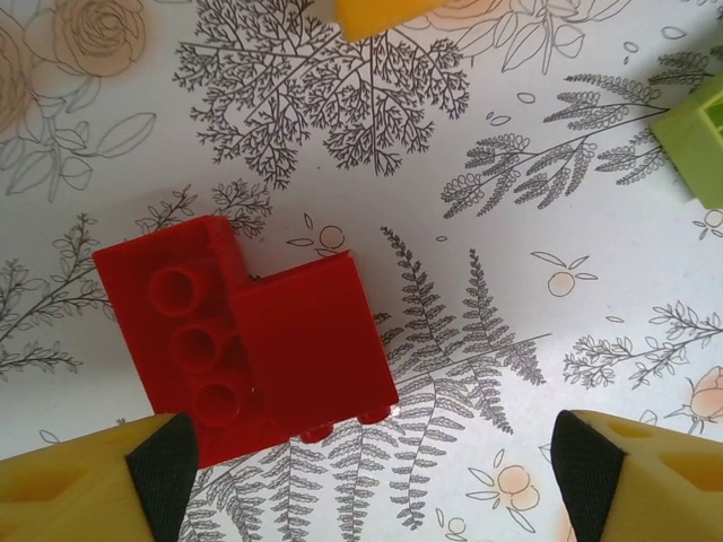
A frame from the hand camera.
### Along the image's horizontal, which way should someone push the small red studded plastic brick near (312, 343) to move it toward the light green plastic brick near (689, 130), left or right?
right

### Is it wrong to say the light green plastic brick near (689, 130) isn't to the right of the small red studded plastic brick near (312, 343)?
yes

